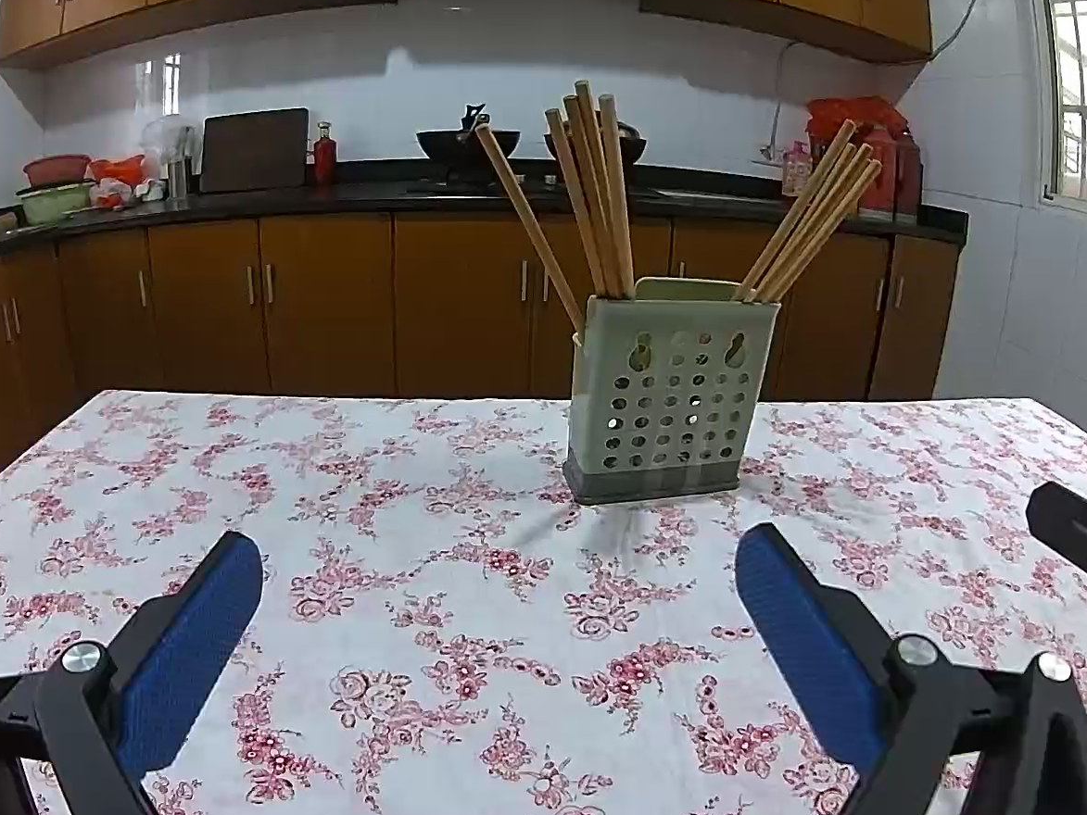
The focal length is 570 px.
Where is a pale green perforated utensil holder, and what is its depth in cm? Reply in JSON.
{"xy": [668, 363], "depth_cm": 35.3}
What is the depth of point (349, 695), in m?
0.222
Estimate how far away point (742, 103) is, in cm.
189.8
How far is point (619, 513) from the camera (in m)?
0.370
